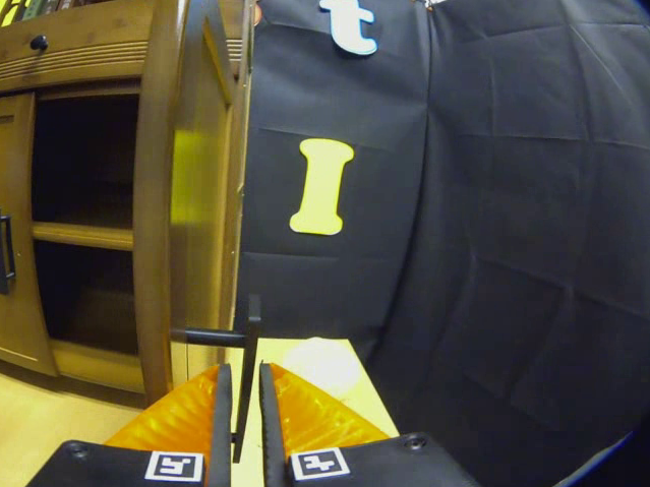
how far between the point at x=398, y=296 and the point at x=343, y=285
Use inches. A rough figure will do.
9 in
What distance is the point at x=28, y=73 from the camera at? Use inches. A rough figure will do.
9 in
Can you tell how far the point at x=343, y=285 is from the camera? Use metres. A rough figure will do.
1.08 m
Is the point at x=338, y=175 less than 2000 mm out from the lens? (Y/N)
Y
